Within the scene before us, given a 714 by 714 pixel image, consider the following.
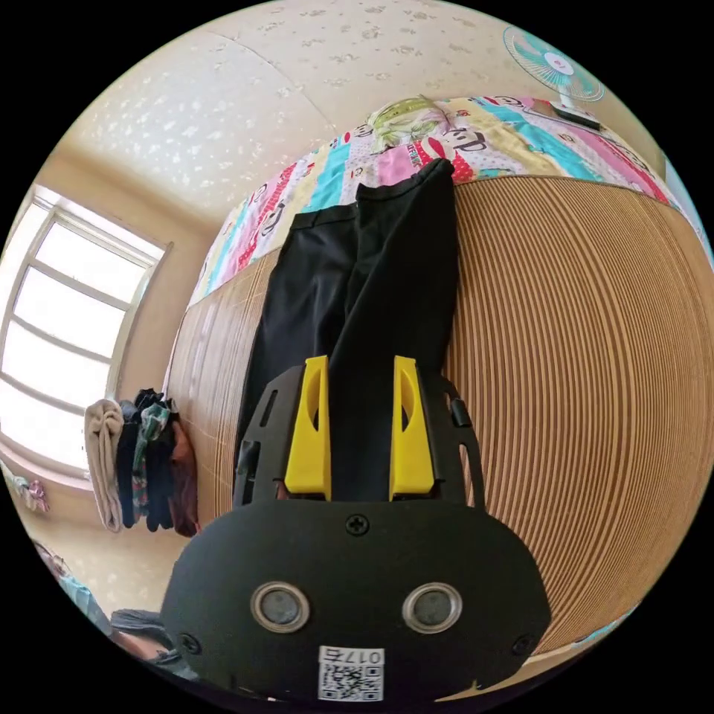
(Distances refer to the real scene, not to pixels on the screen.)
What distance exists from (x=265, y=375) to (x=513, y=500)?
0.412 metres

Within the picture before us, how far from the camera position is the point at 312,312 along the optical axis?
34.8 cm

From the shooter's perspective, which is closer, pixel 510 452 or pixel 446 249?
pixel 510 452

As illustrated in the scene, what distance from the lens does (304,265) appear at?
15.67 inches

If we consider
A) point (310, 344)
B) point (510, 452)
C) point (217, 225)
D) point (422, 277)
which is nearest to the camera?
point (510, 452)

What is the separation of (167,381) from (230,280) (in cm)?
69.3

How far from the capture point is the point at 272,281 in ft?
1.431

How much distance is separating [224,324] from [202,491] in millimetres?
485

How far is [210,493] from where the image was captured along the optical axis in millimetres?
396

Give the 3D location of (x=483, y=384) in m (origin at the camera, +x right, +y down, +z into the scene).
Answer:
(0.135, 0.019, 0.197)

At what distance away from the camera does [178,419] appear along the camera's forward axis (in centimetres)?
62.4

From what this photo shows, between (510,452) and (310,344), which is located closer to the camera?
(510,452)

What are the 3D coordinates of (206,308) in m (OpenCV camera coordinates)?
(-0.606, -0.235, 0.707)

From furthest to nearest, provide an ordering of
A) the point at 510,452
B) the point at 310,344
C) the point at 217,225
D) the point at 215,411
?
the point at 217,225, the point at 215,411, the point at 310,344, the point at 510,452

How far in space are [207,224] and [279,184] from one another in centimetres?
97.7

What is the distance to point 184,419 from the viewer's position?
585mm

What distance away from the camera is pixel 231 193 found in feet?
3.254

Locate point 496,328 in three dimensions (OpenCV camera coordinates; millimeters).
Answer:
(159, -42, 202)

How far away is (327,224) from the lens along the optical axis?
405 millimetres

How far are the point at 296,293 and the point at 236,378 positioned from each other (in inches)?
9.12

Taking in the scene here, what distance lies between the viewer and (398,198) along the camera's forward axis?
337mm

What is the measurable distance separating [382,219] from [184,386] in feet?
2.778

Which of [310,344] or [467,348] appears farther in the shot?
[310,344]
